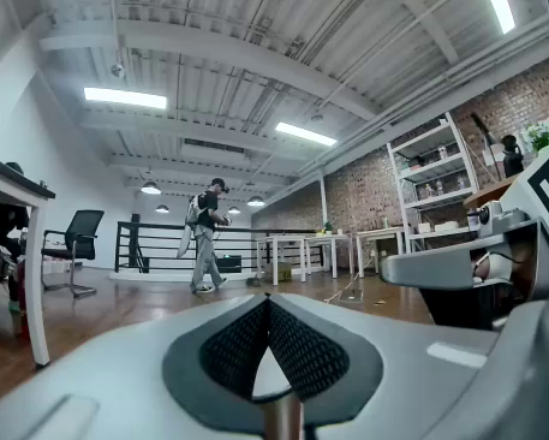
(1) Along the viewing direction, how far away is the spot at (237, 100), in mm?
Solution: 2656 millimetres or so.
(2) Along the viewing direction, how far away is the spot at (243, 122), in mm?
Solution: 3226 millimetres or so.
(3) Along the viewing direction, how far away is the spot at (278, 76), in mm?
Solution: 1888 millimetres or so.
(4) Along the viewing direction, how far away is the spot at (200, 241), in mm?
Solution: 2254 millimetres or so.
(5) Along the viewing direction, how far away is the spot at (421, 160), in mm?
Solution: 2013 millimetres or so.
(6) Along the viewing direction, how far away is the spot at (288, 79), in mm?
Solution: 1949 millimetres or so.
